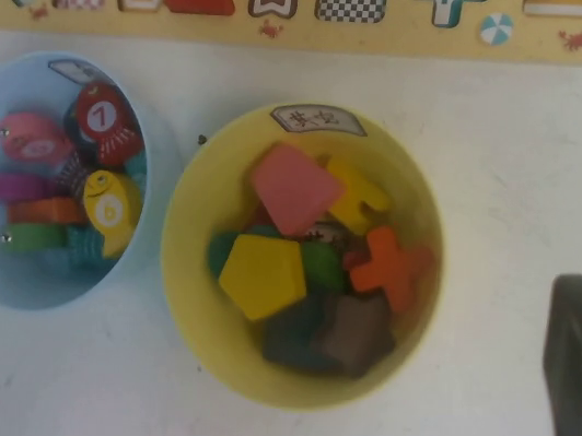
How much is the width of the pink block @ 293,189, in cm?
3.7 centimetres
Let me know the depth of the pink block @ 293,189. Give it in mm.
286 millimetres
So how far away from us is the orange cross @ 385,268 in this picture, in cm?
27.0 centimetres
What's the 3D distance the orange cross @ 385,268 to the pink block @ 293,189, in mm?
53 millimetres
